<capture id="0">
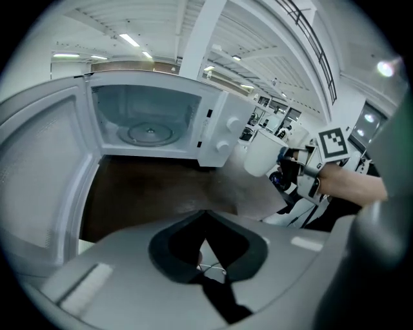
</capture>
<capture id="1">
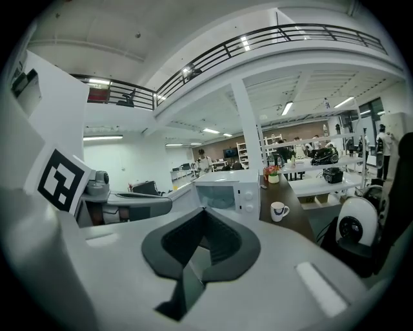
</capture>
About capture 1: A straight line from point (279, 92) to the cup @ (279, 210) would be 3100 mm long.
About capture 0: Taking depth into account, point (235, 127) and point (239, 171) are 216 mm apart.
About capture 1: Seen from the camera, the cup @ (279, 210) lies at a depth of 394 mm.
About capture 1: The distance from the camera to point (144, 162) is 3364 mm.
